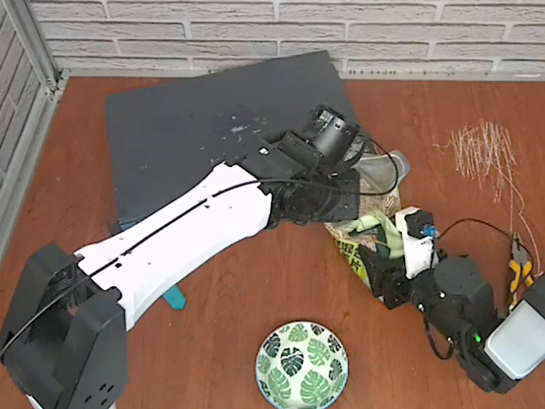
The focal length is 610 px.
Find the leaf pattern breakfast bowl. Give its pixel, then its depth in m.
(302, 367), 0.858 m
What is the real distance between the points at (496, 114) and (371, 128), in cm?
24.7
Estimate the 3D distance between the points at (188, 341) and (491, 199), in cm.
54.9
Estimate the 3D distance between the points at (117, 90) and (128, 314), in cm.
81.8
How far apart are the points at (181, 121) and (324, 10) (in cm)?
33.7
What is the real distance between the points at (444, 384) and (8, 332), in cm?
59.9
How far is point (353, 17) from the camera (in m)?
1.169
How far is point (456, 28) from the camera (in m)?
1.178
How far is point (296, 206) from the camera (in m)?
0.627
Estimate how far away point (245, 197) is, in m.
0.574
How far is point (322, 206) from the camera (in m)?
0.720
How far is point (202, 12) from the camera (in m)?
1.152
